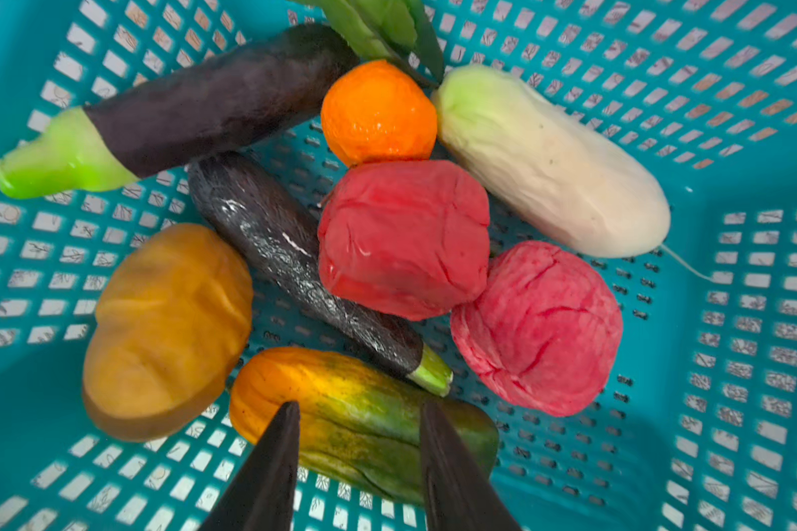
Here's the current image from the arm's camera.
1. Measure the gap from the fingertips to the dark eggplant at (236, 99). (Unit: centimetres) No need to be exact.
13
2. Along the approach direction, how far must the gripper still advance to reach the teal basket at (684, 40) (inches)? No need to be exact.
4
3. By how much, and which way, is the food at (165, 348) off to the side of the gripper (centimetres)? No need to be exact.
left: 7
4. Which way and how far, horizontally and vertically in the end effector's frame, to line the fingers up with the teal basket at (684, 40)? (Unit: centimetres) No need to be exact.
right: 14, up: 9
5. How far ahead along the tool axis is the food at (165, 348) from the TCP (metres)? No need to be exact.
0.04
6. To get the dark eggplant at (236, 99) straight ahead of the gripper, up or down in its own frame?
up
